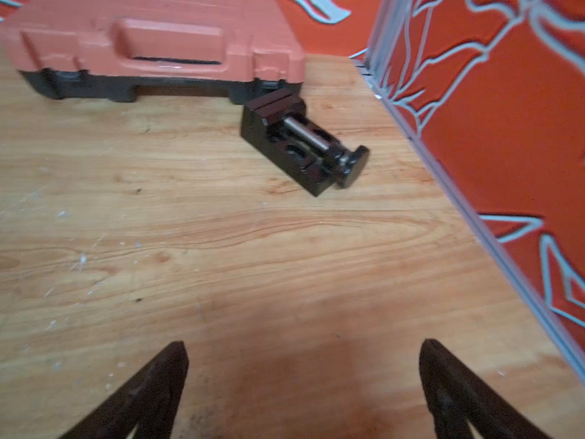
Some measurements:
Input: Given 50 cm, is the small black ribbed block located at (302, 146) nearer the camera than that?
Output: yes
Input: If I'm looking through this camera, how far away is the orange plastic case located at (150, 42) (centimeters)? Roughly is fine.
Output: approximately 27 cm
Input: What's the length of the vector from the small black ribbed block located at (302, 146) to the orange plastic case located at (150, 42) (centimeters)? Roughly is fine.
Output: approximately 20 cm
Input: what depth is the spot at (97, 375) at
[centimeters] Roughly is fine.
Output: approximately 13 cm
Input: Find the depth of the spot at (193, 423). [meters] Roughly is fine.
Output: approximately 0.13 m
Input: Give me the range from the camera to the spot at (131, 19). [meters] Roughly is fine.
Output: approximately 0.26 m
